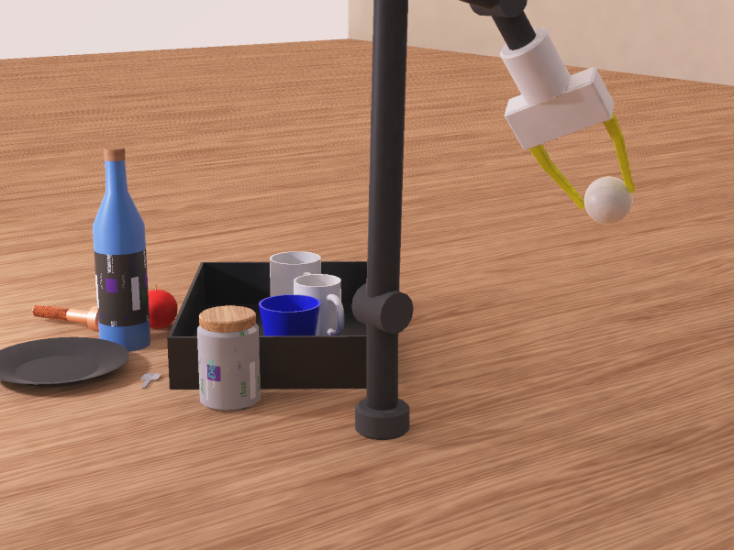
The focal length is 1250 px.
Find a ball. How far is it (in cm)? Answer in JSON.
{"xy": [607, 200], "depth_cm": 171.5}
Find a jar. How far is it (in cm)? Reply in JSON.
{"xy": [228, 358], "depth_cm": 160.6}
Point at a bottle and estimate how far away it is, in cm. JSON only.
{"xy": [120, 261], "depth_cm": 182.8}
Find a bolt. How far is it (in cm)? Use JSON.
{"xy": [69, 314], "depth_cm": 197.1}
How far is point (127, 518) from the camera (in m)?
1.34
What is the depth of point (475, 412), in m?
1.63
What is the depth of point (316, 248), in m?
2.47
